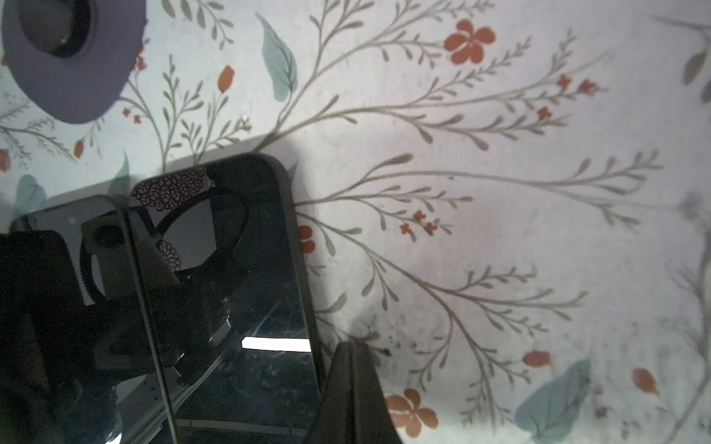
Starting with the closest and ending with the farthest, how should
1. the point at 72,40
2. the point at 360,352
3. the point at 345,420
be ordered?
the point at 345,420 → the point at 360,352 → the point at 72,40

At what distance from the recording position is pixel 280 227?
9.0 centimetres

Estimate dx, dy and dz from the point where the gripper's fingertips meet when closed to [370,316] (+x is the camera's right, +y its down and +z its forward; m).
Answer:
(0.008, -0.014, 0.002)

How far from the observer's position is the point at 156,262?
0.10 meters

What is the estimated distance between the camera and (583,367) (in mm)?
83

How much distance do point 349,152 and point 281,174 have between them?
26mm

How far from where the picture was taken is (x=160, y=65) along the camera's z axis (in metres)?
0.11

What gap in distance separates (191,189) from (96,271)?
0.06 m

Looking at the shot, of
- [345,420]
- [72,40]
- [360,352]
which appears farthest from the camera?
[72,40]

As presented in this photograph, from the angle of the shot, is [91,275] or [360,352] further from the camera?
[91,275]

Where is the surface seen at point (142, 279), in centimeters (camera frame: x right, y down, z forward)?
(-8.9, 2.5, 10.5)

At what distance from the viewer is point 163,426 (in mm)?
109

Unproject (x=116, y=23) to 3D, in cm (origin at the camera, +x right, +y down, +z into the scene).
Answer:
(-10.4, -7.8, 10.8)

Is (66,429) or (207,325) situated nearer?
(207,325)

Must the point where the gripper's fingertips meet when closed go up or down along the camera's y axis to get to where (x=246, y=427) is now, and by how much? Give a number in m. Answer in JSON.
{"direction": "down", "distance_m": 0.030}

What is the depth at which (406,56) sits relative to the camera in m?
0.09

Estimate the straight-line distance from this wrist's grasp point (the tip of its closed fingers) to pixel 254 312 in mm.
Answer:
40

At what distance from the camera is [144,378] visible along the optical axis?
0.11 metres

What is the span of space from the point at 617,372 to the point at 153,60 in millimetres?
207

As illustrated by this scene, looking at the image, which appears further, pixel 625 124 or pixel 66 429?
pixel 66 429

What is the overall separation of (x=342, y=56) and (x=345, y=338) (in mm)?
101

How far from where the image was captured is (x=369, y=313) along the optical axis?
0.315 feet

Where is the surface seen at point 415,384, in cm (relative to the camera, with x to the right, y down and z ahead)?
(2.4, 6.0, 9.4)

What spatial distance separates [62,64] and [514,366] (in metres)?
0.23

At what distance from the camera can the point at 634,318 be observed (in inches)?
3.10

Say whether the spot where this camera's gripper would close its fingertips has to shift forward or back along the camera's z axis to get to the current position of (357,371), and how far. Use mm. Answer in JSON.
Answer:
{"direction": "back", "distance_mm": 19}
